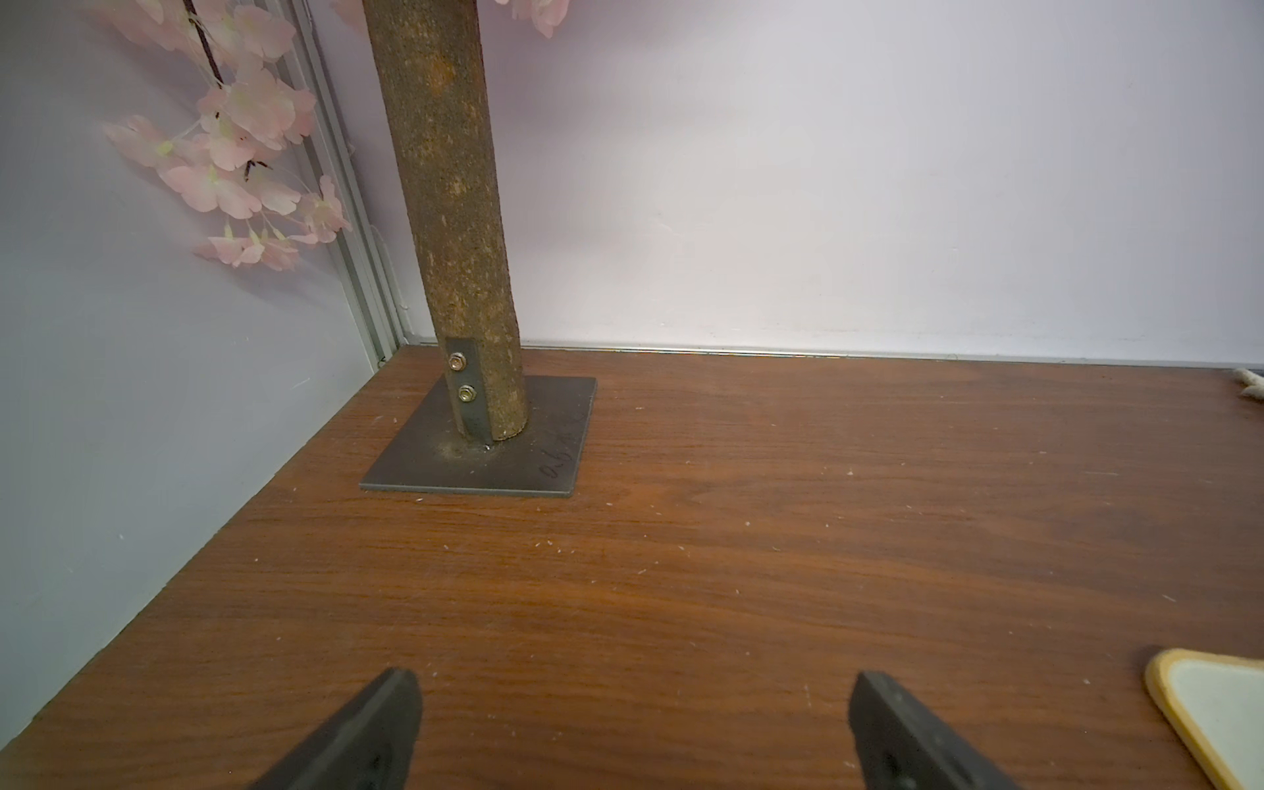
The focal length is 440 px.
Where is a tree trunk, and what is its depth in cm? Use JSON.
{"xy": [428, 47], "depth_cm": 20.1}
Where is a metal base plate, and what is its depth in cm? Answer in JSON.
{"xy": [428, 459], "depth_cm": 31.3}
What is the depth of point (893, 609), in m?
0.223
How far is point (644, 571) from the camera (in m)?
0.242
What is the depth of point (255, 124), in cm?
26.3
